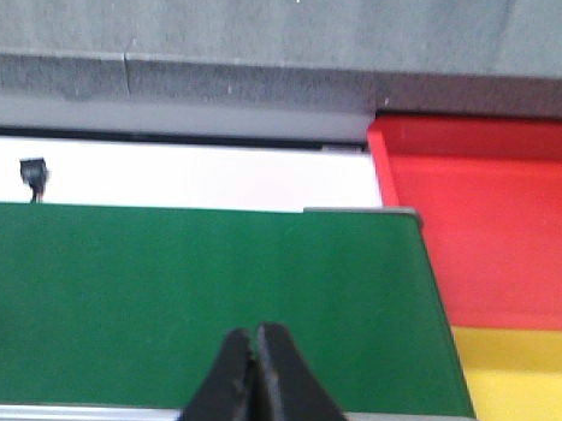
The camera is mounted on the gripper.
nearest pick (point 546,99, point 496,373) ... point 496,373
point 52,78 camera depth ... 511 mm
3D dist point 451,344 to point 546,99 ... 294 mm
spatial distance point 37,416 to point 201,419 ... 235 mm
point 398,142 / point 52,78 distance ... 317 mm
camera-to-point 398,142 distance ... 559 mm
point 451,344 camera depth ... 320 mm
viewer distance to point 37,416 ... 278 mm
